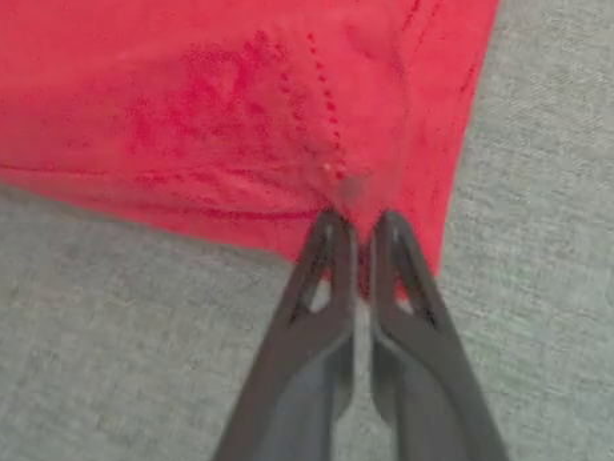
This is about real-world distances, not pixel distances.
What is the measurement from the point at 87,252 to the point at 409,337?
0.096 meters

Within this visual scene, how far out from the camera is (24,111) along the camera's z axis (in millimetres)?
137

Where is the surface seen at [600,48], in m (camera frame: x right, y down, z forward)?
(0.072, -0.044, 0.154)

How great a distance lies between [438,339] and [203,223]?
0.250 feet

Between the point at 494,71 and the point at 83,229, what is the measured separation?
0.103 metres

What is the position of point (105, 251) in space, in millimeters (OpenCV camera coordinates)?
(-45, 4, 152)

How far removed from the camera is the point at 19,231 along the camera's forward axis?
0.510 feet

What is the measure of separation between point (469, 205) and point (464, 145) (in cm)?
1.5

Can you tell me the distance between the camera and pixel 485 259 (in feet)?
0.467

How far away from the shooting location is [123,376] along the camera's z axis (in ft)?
0.476

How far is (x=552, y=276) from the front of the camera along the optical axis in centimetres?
14.0

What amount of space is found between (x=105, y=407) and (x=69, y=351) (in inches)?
0.58

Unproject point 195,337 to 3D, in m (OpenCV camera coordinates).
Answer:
(-0.023, 0.023, 0.145)

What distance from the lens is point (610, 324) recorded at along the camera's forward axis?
0.136 metres

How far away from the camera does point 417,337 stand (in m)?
0.079

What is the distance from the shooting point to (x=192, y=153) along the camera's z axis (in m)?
0.127

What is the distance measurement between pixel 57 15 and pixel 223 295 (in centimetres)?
8.2

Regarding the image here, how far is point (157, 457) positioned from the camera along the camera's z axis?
0.141 meters
